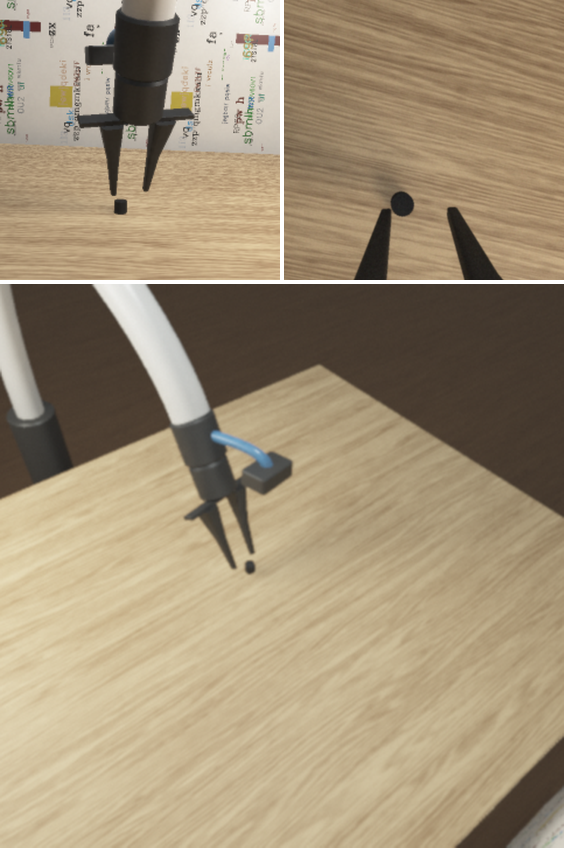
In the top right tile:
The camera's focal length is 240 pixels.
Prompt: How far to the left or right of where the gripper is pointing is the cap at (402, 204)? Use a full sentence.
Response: The arm's lateral step to align the jaws with the cap at (402, 204) is 0.01m to the left.

